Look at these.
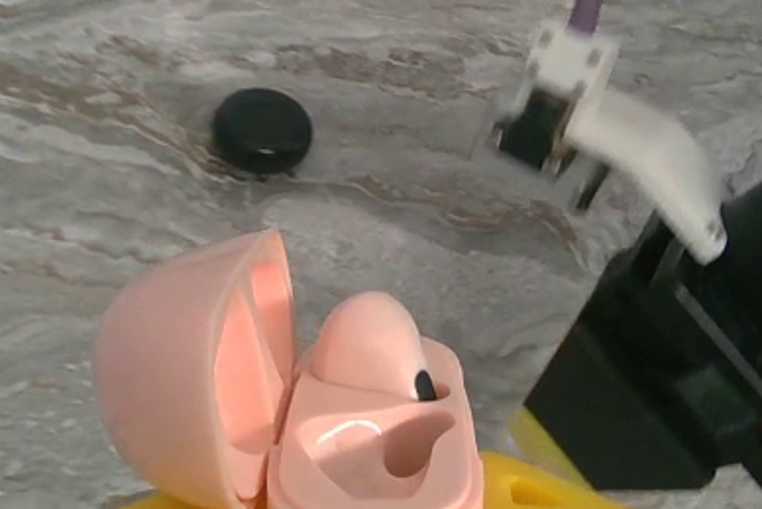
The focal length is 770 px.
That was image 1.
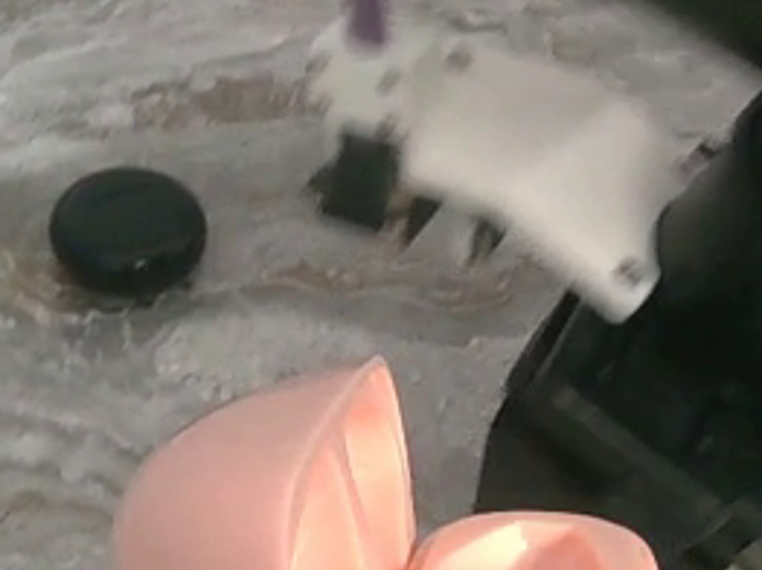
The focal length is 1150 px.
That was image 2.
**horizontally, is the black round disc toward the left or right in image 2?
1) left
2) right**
1

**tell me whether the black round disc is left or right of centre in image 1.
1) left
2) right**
1

